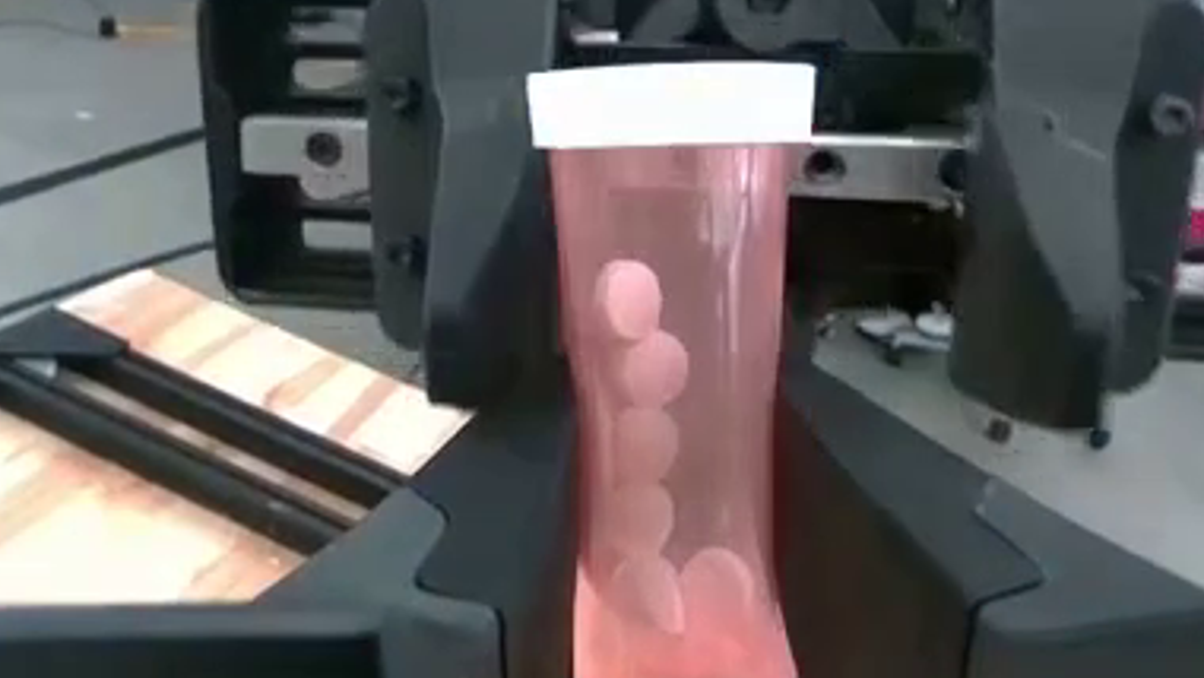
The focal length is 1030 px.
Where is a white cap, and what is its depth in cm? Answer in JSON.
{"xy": [666, 102], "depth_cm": 8.8}
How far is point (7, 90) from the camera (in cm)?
319.2
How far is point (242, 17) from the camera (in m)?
0.168
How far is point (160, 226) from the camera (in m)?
2.674
